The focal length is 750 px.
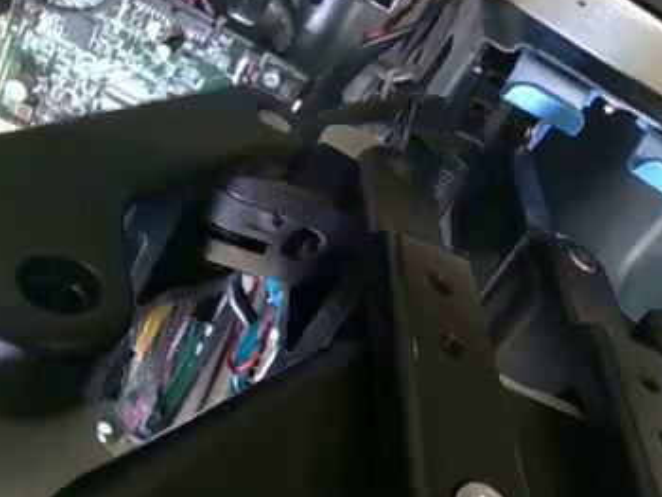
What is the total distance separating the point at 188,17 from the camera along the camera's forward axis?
280mm

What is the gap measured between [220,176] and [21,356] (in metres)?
0.038

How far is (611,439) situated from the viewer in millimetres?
80

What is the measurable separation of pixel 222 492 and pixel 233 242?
44 mm

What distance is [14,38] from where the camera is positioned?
0.301 metres

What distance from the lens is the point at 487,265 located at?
130mm

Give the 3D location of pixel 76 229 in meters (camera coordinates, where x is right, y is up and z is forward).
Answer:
(-0.025, 0.002, 0.077)

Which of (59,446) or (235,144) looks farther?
(235,144)

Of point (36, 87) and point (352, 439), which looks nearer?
point (352, 439)

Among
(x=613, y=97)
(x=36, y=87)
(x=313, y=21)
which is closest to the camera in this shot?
(x=613, y=97)

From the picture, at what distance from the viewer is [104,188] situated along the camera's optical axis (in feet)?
0.275

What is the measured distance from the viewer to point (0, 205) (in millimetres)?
76

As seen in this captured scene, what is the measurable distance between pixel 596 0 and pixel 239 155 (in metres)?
0.063

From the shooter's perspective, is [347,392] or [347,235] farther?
[347,235]

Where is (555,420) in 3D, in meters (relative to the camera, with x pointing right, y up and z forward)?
(0.026, -0.020, 0.087)

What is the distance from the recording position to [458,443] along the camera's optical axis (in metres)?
0.070

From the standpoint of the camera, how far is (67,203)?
80mm

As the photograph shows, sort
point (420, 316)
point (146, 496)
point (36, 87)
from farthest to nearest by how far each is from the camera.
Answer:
point (36, 87) → point (420, 316) → point (146, 496)

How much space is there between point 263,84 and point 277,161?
197 mm

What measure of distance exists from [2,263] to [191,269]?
32 mm

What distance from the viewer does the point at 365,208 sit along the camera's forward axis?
10.5 centimetres

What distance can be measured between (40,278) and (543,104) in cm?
9.6

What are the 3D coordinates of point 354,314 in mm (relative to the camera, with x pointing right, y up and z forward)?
(3, -8, 96)
